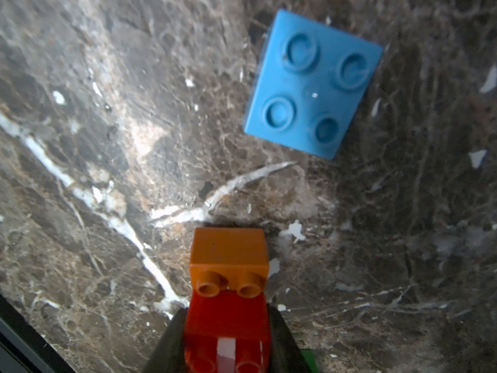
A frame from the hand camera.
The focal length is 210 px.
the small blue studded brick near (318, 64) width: 3.2 centimeters
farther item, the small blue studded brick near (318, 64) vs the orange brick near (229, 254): the orange brick
